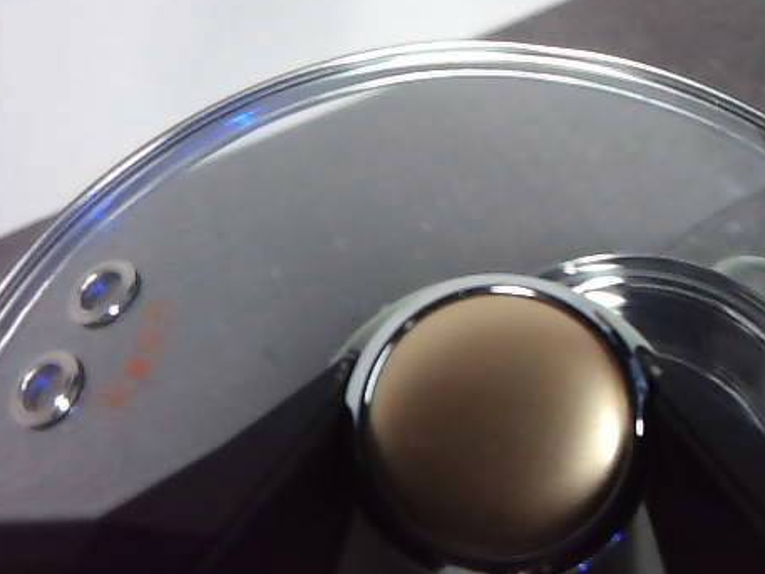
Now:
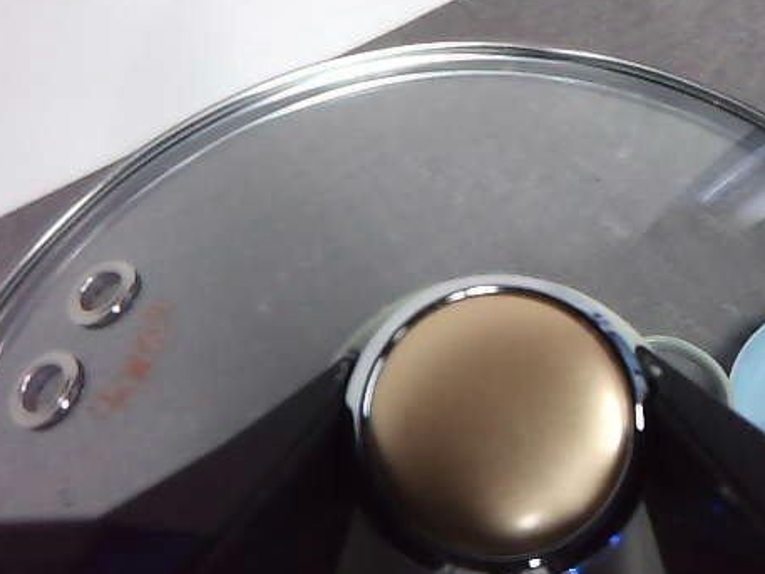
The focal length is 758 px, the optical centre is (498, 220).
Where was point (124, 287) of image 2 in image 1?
moved
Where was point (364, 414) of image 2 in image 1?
moved
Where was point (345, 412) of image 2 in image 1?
on the gripper
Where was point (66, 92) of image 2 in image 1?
[286, 40]
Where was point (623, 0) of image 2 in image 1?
out of view
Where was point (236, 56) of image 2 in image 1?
[418, 19]
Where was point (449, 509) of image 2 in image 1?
moved
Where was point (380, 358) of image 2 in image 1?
moved
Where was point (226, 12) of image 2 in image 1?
out of view
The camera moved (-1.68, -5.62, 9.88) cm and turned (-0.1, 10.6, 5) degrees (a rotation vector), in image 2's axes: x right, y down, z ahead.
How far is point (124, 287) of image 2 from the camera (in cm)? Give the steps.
In image 1: it moved, so can't triangulate
Depth by eye ≈ 19.2 cm
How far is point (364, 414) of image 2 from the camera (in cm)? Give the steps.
In image 1: it moved, so can't triangulate
Depth by eye ≈ 10.7 cm
